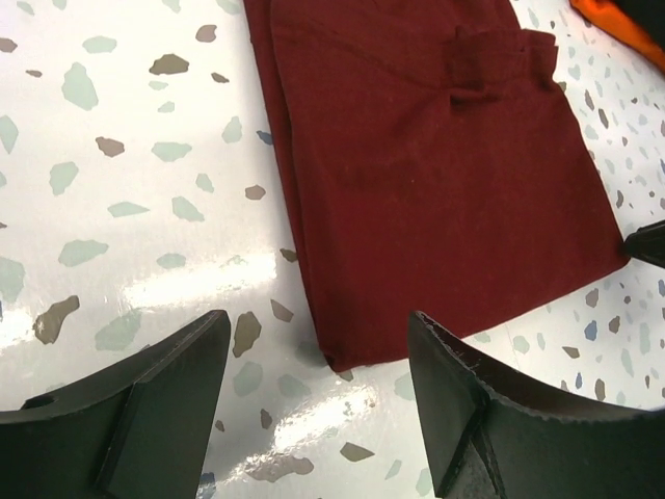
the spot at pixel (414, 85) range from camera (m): 0.252
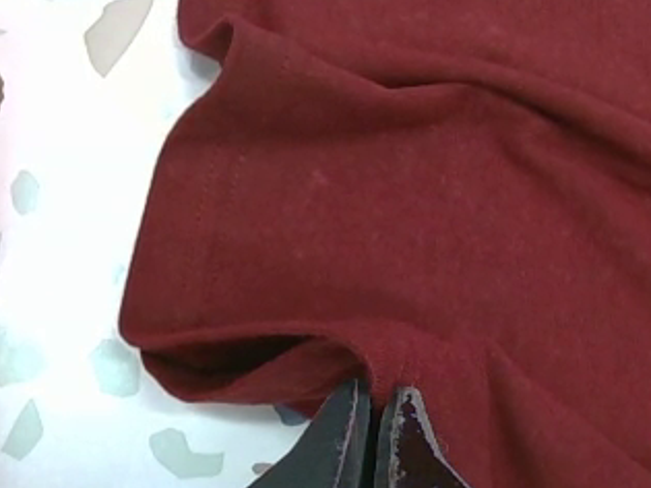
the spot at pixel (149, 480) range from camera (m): 0.207
